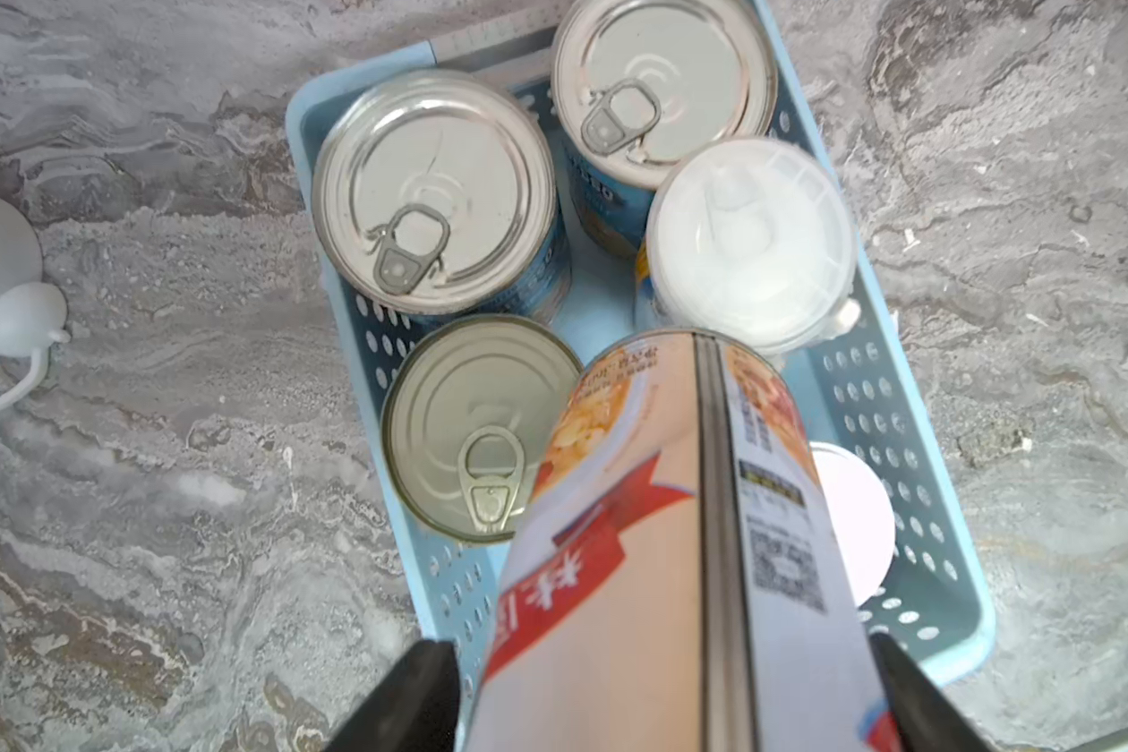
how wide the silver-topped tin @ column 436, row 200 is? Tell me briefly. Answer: About 81 mm.
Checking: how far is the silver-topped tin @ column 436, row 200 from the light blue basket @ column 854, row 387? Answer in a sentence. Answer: They're about 196 mm apart.
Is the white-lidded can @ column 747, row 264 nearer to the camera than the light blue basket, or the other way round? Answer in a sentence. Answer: It looks like the white-lidded can is nearer.
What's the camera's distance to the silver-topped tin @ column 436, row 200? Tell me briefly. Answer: Approximately 205 mm.
